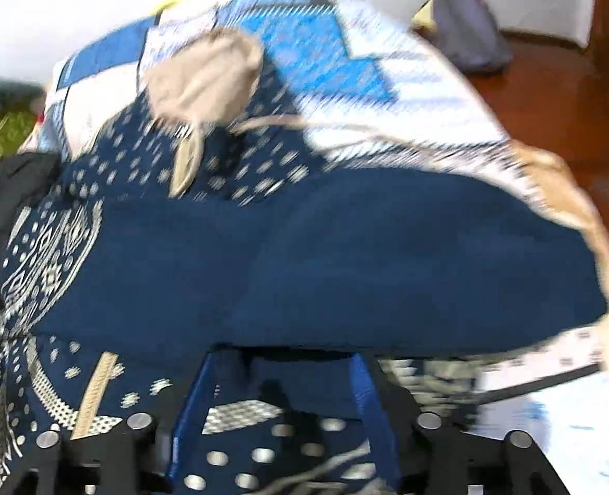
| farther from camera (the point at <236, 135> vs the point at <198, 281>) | The point at <236, 135>. |
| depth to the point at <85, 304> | 0.215 m. |
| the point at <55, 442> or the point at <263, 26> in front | The point at <55, 442>. |
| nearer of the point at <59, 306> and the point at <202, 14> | The point at <59, 306>. |
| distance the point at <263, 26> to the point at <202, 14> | 0.241 m. |
